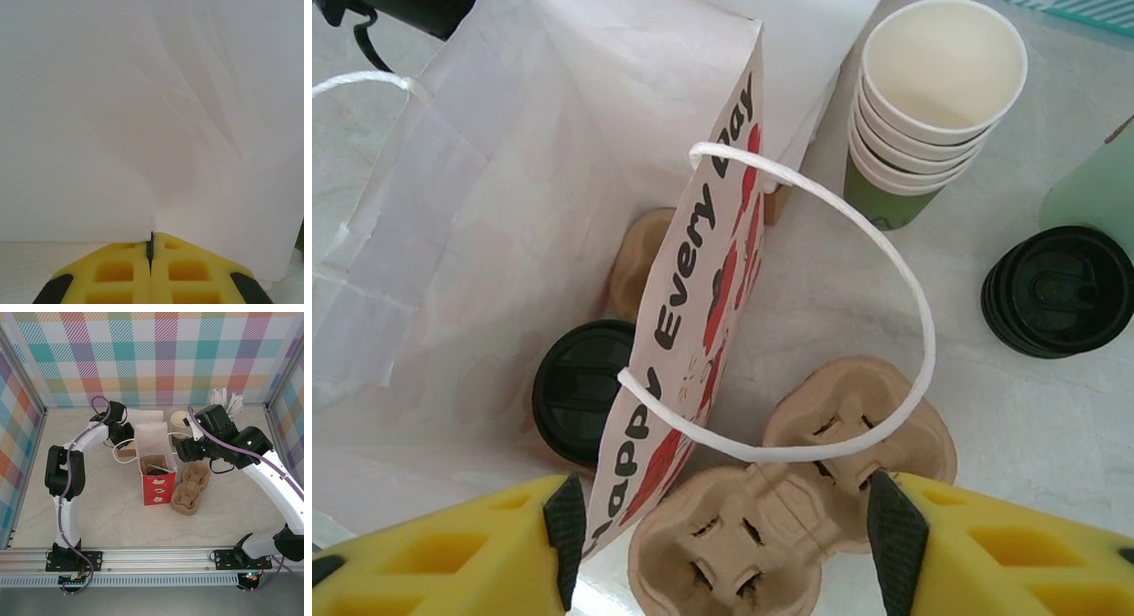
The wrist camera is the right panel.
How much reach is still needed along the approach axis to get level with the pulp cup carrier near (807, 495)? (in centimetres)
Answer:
15.7 centimetres.
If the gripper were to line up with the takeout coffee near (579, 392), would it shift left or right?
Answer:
Left.
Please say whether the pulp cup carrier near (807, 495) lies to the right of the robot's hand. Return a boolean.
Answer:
True
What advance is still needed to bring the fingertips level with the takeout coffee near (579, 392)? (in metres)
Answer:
0.180 metres.
